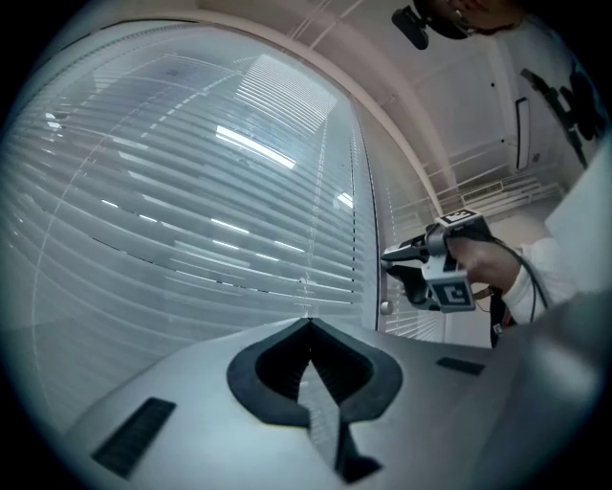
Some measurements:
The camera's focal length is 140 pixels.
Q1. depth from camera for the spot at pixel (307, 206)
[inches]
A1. roughly 9.2 in

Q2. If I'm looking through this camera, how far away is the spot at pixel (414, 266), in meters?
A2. roughly 0.240 m

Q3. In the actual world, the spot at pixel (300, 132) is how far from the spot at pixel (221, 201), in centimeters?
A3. roughly 24.9 cm

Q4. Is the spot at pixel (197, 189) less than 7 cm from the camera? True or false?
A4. false

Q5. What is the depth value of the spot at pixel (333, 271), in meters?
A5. roughly 0.232 m

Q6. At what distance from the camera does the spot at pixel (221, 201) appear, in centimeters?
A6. roughly 15.6 cm

